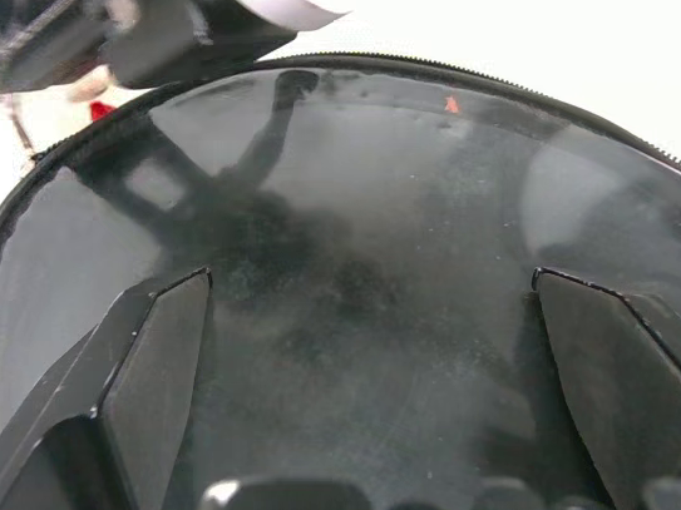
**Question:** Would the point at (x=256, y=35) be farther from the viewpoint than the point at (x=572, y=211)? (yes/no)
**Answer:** No.

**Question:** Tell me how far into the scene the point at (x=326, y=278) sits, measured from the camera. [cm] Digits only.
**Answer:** 11.7

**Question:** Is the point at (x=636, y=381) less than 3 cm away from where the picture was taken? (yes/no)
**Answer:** No.

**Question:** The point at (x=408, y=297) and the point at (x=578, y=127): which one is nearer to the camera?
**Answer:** point at (x=408, y=297)

